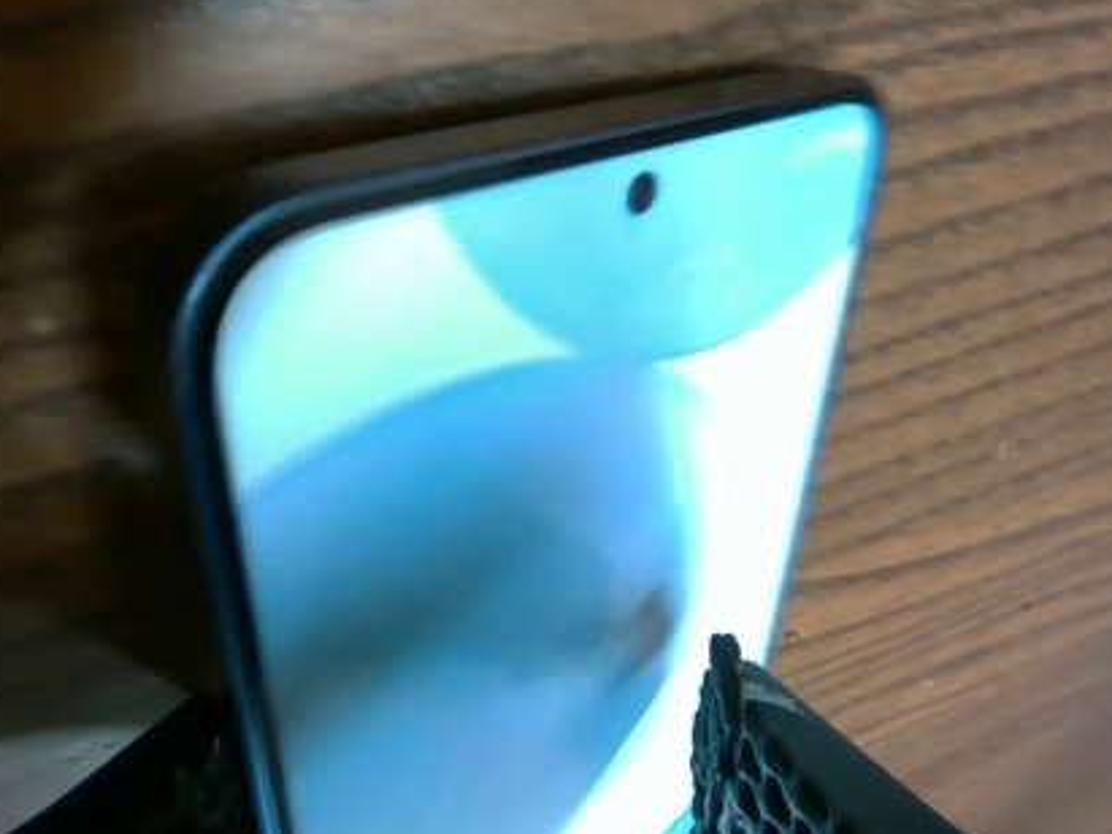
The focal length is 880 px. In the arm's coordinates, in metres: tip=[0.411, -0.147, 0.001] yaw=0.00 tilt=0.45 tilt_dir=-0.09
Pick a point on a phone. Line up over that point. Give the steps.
Phone: at (510, 331)
Spot straight below the gripper: (494, 697)
Error right in the picture ≈ 0.002 m
Error up in the picture ≈ 0.043 m
Picture right, in the arm's axes = (cos(yaw), sin(yaw)) = (cos(0.00), sin(0.00)) = (1.000, 0.000)
Picture up, in the arm's axes = (-sin(yaw), cos(yaw)) = (0.000, 1.000)
Move = error right · picture right + error up · picture up = 0.002 · (1.000, 0.000) + 0.043 · (0.000, 1.000) = (0.002, 0.043) m
Goal = tip + move = (0.411, -0.147) + (0.002, 0.043) = (0.413, -0.104) m
Distance to move = √(0.002² + 0.043²) = 0.043 m
Lined up before moving (within 0.02 m)? 0.043 ≥ 0.02, so no
